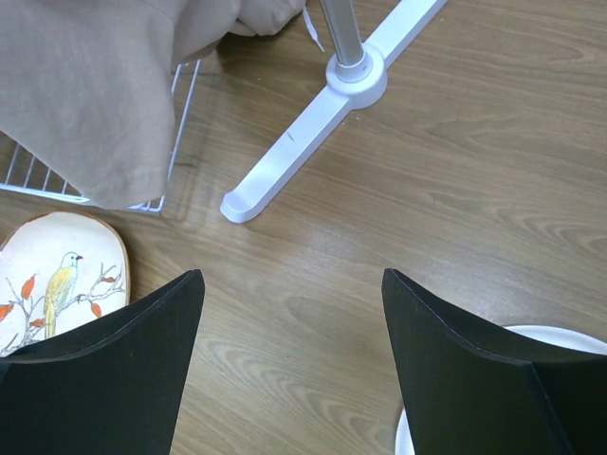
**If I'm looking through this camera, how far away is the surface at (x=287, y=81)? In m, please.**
I'd estimate 0.398 m.

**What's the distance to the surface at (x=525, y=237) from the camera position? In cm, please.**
I'd estimate 31.2 cm.

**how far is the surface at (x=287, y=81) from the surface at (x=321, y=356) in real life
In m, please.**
0.282 m or so.

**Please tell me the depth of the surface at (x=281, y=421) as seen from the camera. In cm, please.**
Its depth is about 33.0 cm.

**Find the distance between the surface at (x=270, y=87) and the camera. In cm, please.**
I'd say 40.2 cm.

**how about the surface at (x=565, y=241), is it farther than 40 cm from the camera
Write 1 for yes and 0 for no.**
0

